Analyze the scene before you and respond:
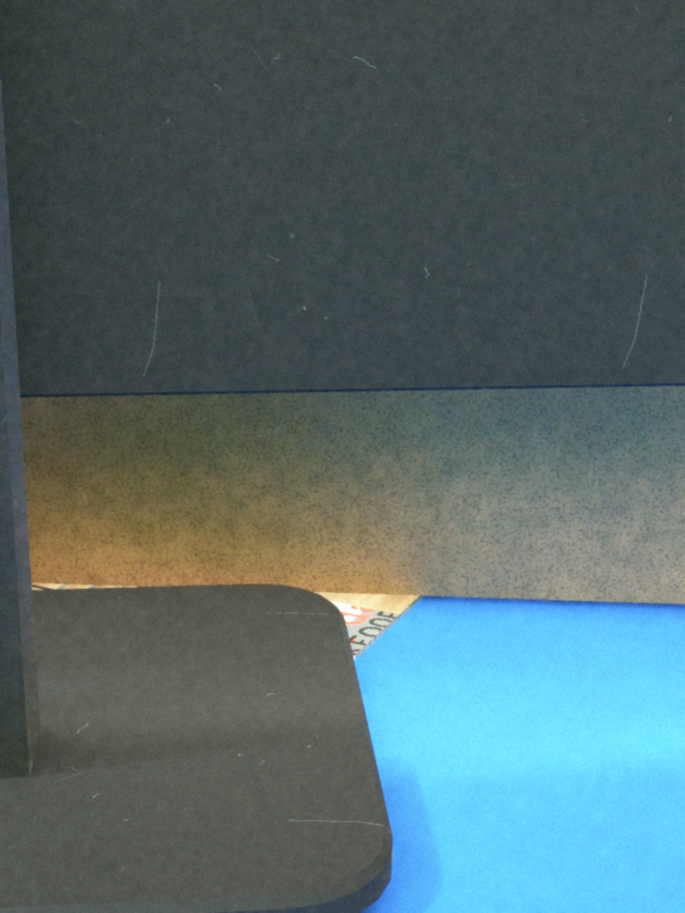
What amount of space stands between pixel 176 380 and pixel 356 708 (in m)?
0.10

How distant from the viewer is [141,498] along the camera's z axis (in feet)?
1.60

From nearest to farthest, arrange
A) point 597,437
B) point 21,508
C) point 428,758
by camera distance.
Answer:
point 21,508
point 428,758
point 597,437

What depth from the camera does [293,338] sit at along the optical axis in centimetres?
36.4

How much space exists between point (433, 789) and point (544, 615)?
0.11m

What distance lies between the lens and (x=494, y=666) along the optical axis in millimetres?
448

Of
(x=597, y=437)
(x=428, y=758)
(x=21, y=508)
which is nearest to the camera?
(x=21, y=508)

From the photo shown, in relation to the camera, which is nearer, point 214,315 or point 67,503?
point 214,315

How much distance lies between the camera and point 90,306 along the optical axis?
1.171 feet

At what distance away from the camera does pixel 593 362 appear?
1.220ft

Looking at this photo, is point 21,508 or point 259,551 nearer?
point 21,508

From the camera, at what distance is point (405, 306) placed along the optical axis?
364 mm

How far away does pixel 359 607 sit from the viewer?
19.04 inches

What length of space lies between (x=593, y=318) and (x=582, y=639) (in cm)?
13.2

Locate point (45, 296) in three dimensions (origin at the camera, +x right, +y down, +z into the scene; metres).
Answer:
(-0.068, -0.037, 0.355)

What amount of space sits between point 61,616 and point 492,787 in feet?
0.47

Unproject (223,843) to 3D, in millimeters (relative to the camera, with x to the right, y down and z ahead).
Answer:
(-26, 84, 337)

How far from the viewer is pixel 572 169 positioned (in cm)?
35.7

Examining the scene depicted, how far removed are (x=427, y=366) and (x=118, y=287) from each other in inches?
2.96

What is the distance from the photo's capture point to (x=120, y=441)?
484 millimetres

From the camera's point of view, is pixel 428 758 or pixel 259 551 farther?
pixel 259 551

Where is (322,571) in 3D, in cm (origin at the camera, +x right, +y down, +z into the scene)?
(-0.6, 3.7, 49.3)

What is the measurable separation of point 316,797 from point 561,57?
17.8 cm
